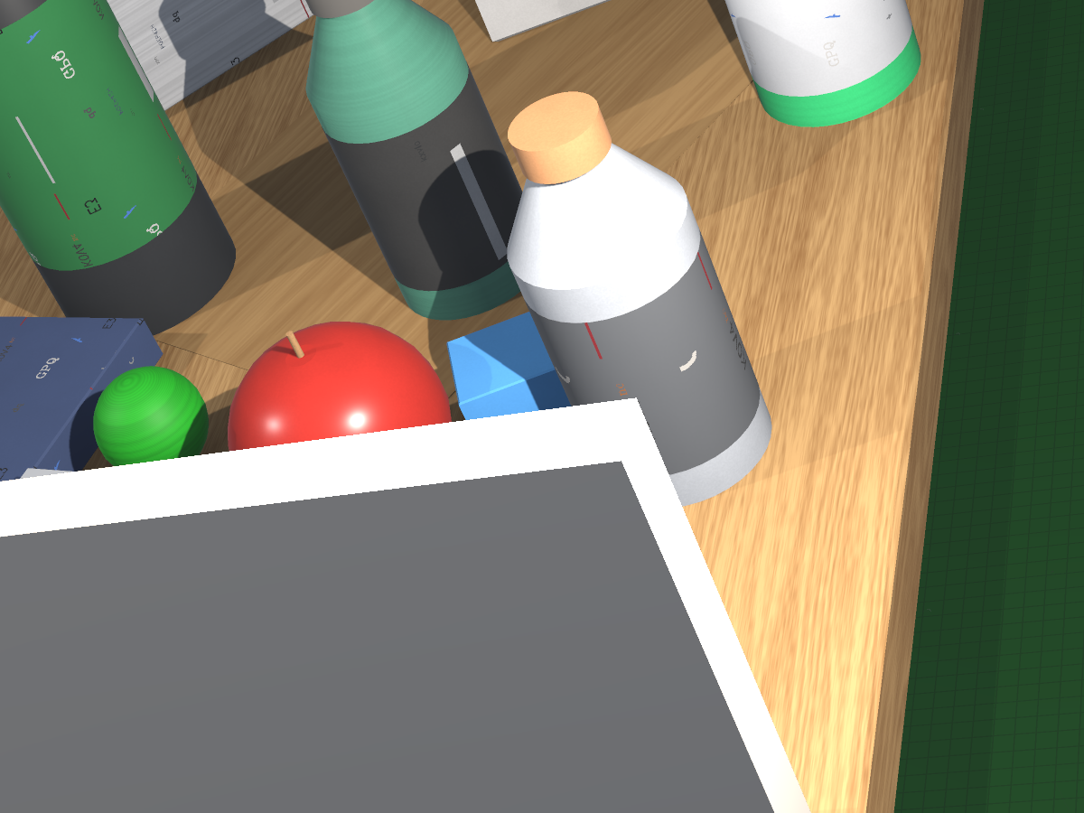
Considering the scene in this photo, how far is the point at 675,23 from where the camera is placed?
3.598 ft

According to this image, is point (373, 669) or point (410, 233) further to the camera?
point (410, 233)

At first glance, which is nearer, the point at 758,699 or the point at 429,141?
the point at 758,699

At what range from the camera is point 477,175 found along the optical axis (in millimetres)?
958

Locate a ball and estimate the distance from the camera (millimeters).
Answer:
[150,417], 949 millimeters

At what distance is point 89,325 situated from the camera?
1037 millimetres

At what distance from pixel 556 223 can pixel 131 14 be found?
1.370 ft

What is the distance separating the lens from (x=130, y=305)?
104.3 cm

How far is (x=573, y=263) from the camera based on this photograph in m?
0.81

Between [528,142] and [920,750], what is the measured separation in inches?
48.78

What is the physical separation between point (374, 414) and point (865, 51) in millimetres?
256

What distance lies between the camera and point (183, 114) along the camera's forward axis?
1.18 meters

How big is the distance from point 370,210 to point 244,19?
0.848 feet

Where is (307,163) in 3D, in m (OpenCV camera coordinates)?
(-0.101, -0.105, 1.113)

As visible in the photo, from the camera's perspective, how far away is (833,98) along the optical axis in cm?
99.5

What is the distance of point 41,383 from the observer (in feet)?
3.34

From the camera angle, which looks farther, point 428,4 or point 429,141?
point 428,4

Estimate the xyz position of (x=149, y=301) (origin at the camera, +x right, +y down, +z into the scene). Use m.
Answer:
(-0.158, -0.042, 1.043)
